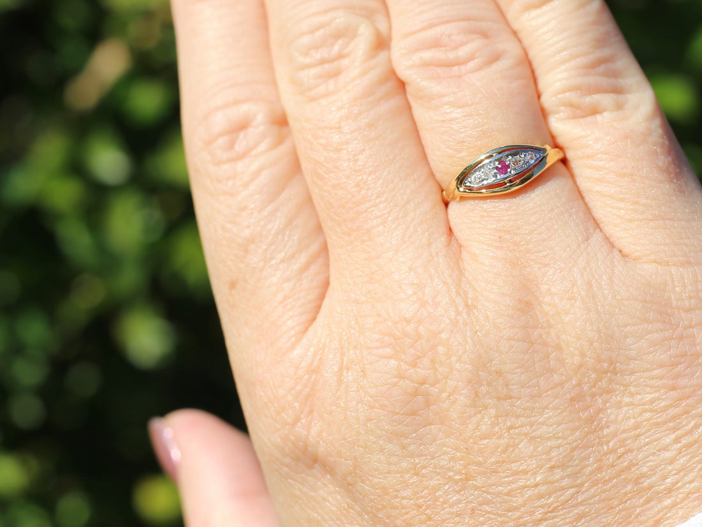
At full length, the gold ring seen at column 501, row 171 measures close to 0.8 inches.
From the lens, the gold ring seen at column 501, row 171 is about 7.8 inches away.
